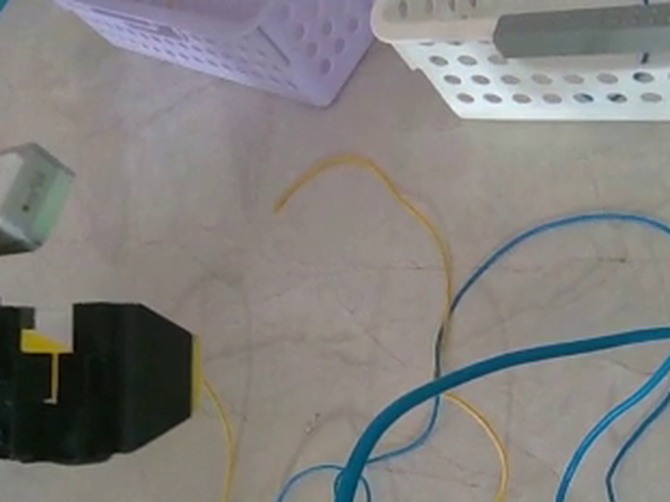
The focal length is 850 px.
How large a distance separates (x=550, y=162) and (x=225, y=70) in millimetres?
221

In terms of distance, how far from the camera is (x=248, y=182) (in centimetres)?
50.3

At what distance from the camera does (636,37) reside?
0.316m

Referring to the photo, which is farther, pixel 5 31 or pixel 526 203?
pixel 5 31

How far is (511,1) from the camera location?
0.459 meters

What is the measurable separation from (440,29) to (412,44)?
1.5 centimetres

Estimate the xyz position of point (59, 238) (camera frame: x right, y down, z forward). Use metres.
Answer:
(-0.187, -0.008, 0.573)

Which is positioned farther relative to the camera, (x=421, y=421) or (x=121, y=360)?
(x=421, y=421)

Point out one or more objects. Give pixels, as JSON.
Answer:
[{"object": "blue cable", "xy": [496, 367]}]

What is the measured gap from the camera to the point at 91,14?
0.578m

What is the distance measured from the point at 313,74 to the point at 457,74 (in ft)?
0.338

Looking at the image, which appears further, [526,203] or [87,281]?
[87,281]

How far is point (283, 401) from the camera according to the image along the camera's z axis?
415 mm

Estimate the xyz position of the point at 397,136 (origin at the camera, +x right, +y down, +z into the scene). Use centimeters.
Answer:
(3.3, -6.0, 46.1)

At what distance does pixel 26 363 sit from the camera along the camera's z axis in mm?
313

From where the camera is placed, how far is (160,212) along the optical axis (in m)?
0.531

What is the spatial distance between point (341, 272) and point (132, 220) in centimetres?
17.3

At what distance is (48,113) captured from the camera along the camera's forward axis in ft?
2.152
